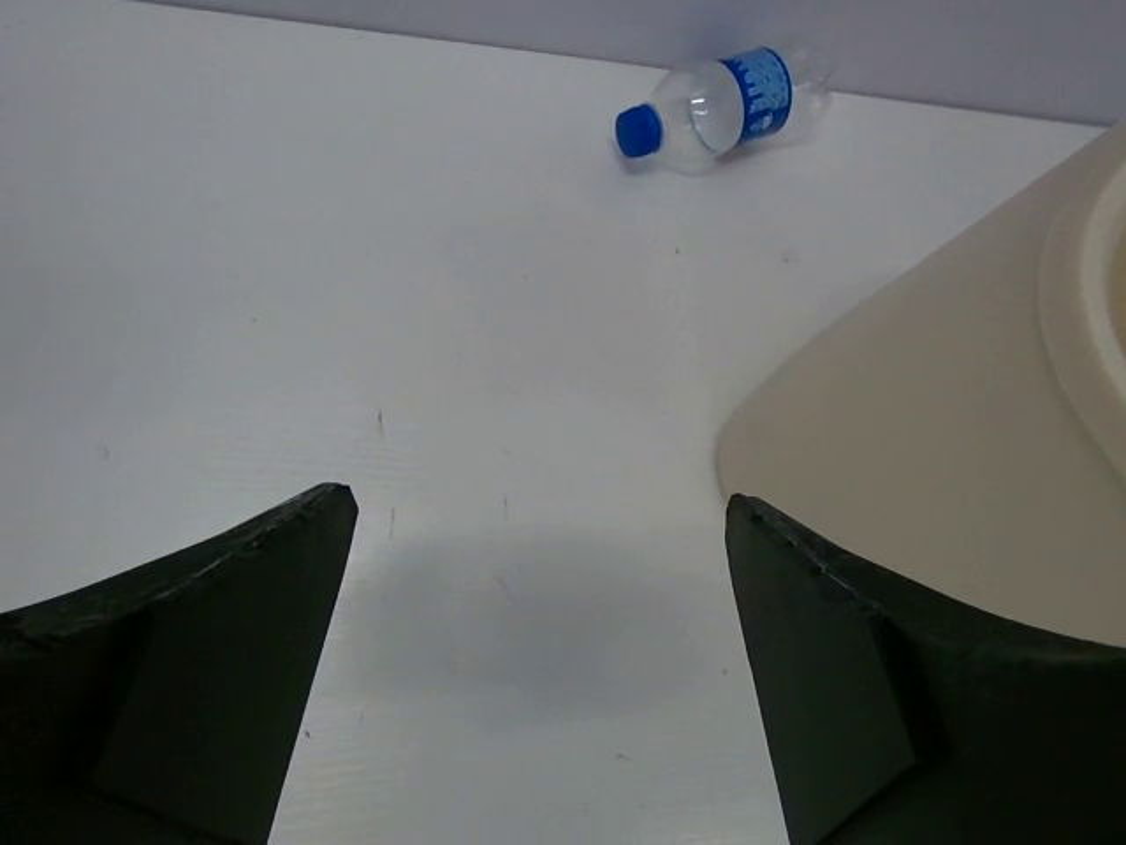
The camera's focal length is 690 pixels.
Edge to edge, the blue-labelled bottle at [722, 110] spans 57 millimeters.
